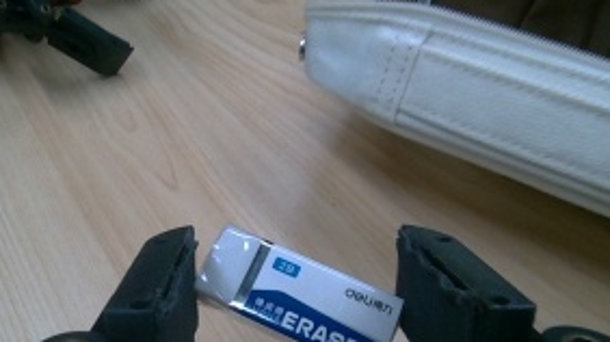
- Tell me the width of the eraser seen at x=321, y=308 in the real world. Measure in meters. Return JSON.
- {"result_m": 0.017}
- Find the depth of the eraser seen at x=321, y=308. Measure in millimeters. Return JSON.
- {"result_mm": 97}
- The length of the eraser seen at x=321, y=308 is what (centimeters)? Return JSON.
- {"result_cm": 4.3}
